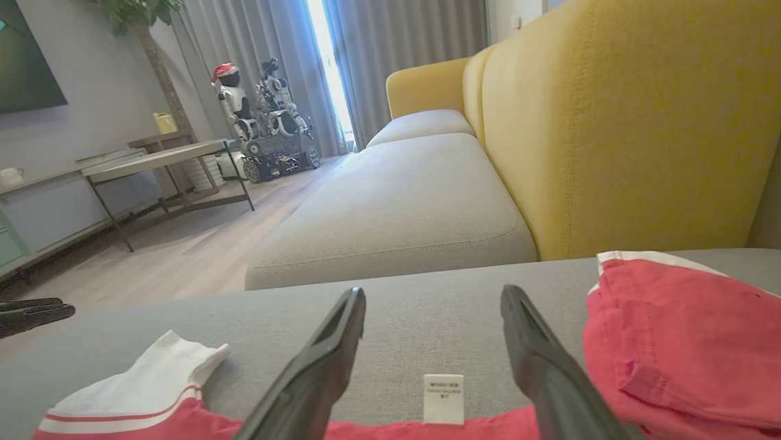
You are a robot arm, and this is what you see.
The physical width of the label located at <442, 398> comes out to 2.8 centimetres.
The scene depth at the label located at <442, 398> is 23.0 centimetres.
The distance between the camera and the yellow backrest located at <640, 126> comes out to 42.8 centimetres.
